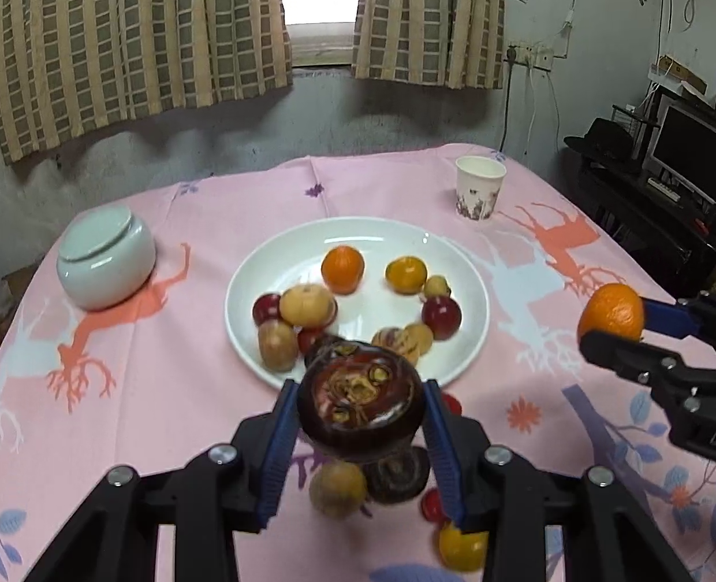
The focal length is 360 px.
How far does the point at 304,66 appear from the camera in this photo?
848 millimetres

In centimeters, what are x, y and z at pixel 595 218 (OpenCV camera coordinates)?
(115.0, -35.7, 141.6)

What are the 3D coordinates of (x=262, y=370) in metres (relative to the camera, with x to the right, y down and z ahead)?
(-0.075, 0.062, 0.268)

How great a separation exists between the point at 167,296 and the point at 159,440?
17.4 cm

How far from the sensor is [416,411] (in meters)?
0.103

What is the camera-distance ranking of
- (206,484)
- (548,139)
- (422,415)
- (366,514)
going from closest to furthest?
(206,484) → (422,415) → (366,514) → (548,139)

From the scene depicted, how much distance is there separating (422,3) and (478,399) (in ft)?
2.948

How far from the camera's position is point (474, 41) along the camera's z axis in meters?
0.762

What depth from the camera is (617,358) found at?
0.127 meters

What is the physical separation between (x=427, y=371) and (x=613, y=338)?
7.34 inches

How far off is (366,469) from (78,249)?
377 mm

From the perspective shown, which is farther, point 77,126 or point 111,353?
point 77,126

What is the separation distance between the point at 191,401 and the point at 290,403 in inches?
8.66

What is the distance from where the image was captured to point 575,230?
46.6cm

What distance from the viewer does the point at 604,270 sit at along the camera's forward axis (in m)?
0.396

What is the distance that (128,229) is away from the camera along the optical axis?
1.162 ft

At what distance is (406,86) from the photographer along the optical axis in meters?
0.961

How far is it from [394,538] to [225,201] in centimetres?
49.4

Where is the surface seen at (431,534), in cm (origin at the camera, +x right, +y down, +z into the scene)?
(5.2, 17.1, 20.4)

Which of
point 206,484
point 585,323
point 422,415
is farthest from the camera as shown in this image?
point 585,323

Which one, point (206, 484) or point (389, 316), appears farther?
point (389, 316)

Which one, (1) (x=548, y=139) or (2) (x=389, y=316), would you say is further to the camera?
(1) (x=548, y=139)

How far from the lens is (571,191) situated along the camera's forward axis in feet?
4.579
